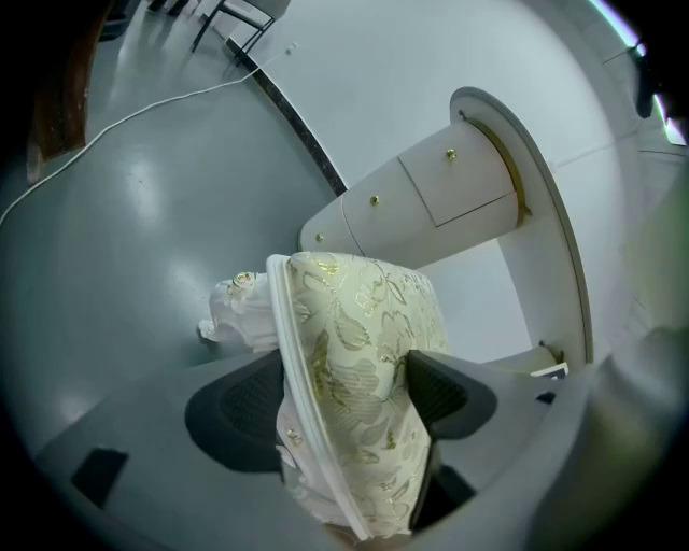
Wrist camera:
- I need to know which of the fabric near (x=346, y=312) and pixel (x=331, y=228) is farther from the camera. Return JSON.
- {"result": "pixel (x=331, y=228)"}
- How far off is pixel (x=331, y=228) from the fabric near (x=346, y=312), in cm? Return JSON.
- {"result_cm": 43.3}
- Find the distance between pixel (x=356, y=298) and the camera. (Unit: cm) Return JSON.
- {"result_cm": 8.7}
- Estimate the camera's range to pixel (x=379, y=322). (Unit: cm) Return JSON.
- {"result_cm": 8.9}
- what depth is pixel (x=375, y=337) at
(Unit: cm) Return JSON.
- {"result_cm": 8.3}
